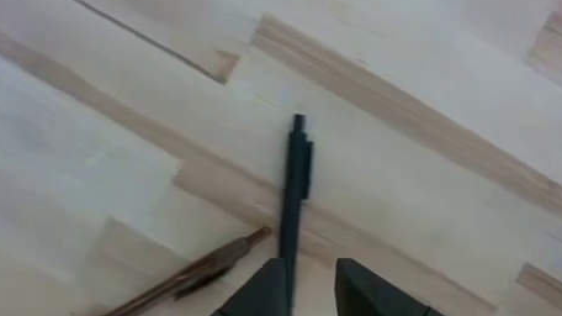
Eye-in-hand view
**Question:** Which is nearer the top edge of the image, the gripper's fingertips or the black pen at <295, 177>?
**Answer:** the black pen at <295, 177>

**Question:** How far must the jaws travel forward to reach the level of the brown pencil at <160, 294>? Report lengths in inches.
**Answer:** approx. 3.4 in

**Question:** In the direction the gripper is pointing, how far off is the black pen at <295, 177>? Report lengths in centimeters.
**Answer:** approx. 10.6 cm

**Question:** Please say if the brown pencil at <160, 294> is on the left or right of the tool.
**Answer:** left

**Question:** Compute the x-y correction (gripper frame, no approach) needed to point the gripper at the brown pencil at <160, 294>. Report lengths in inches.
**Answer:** left by 2.9 in and down by 2.3 in

